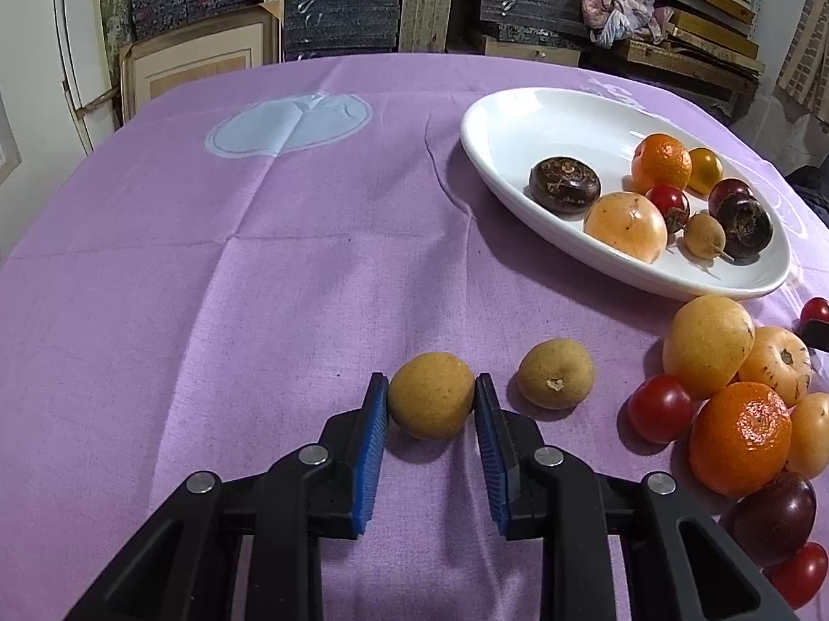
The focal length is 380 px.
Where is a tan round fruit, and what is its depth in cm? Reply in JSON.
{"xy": [431, 402], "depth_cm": 10.9}
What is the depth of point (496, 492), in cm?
7.6
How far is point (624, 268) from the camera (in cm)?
15.3
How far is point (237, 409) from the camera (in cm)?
13.1
